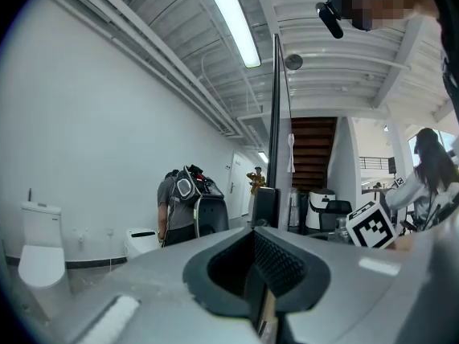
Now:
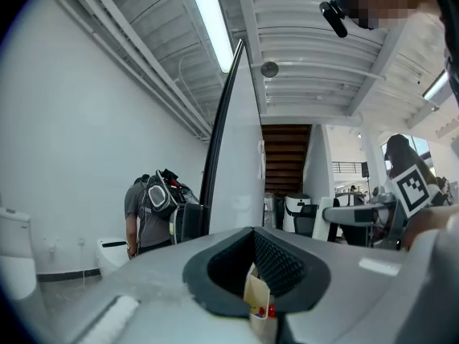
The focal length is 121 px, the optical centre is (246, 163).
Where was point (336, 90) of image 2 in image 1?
[361, 81]
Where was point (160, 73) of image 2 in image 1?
[184, 72]
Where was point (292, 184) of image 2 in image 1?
[316, 179]
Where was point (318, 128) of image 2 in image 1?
[344, 120]
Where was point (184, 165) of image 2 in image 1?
[209, 160]
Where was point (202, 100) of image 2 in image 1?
[225, 95]
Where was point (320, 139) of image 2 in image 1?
[346, 132]
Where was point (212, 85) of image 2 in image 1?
[236, 80]
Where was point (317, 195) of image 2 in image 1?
[342, 191]
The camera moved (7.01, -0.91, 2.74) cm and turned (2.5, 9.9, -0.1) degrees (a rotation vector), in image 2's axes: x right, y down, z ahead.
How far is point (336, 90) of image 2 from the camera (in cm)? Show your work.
Same point in image 1: (361, 81)
Lens distortion: too large to triangulate
Estimated depth: about 160.5 cm
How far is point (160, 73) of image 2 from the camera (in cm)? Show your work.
Same point in image 1: (184, 72)
Lens distortion: too large to triangulate
Estimated depth: about 122.7 cm
